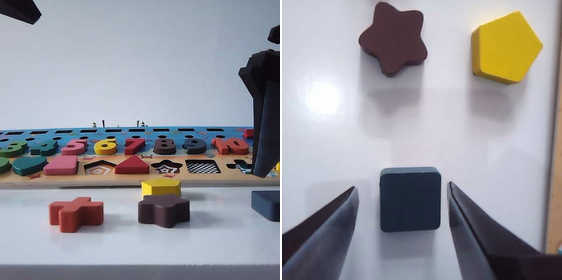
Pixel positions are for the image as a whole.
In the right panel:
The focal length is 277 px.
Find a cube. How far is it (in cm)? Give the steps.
Location: (409, 199)
Opposite edges: (410, 167), (410, 230)
Apparent size = 230 - 167 = 63 px
Physical size ≈ 3.5 cm
Depth = focal length * physical size / apparent size = 277 * 3.5 / 63 = 15.4 cm
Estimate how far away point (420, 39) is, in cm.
14.8
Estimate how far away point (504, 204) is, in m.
0.171
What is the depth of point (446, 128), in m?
0.164
